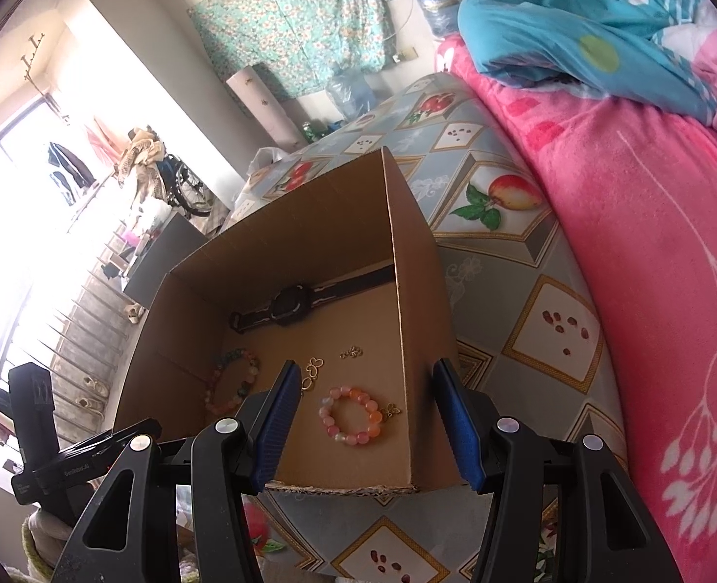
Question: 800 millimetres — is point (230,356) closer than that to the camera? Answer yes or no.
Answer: yes

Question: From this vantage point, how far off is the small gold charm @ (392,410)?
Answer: 208 millimetres

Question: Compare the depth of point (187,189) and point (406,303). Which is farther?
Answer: point (187,189)

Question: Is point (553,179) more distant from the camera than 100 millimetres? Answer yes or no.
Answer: yes

